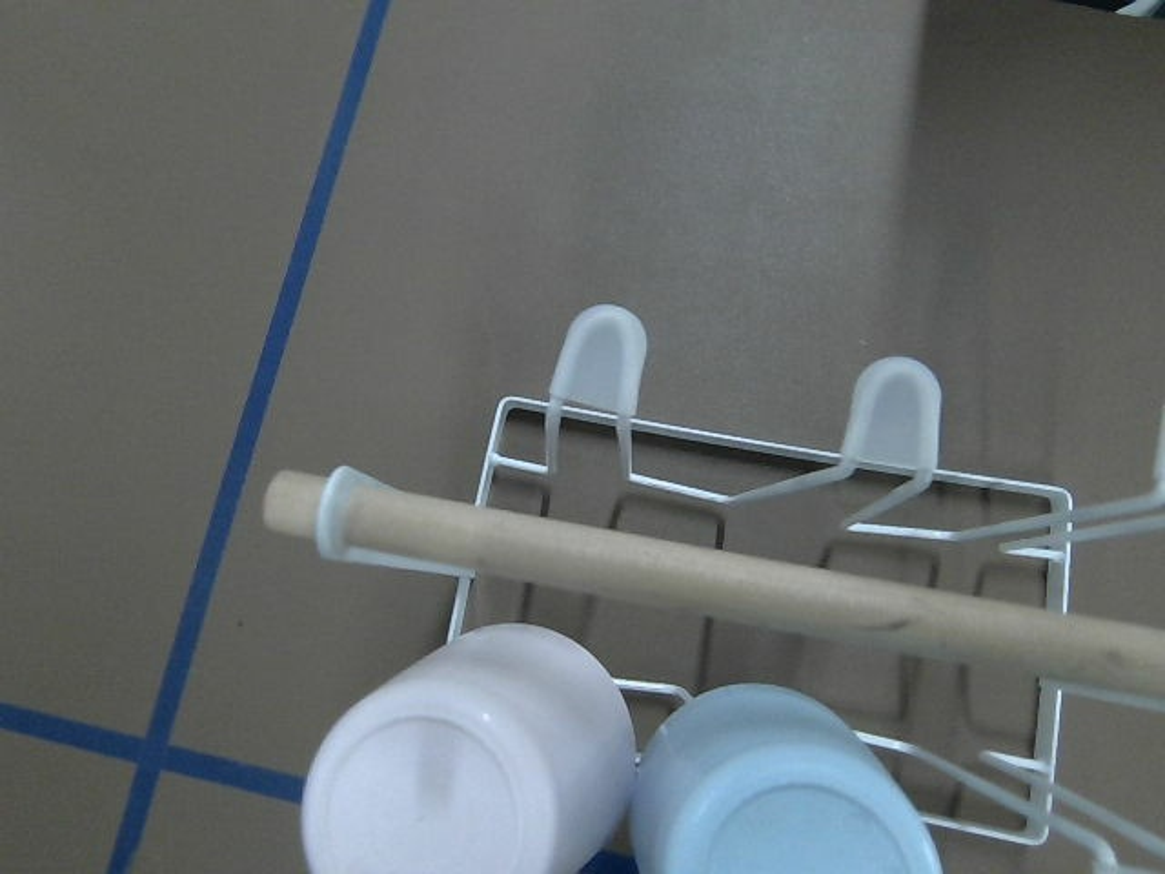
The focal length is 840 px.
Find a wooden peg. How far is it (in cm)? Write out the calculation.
Position in the image: (729, 587)
Endpoints: (751, 624), (762, 559)
Size in pixels = sqrt((762 - 751)^2 + (624 - 559)^2) = 66 px
Physical size ≈ 1.3 cm
Distance = focal length * physical size / size in pixels = 840 * 1.3 / 66 = 16.5 cm
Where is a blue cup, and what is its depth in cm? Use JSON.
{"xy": [783, 792], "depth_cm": 17.2}
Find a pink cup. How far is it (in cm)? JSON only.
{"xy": [465, 767], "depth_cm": 17.7}
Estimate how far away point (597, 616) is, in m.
0.34
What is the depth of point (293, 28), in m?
0.40
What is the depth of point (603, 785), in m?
0.20
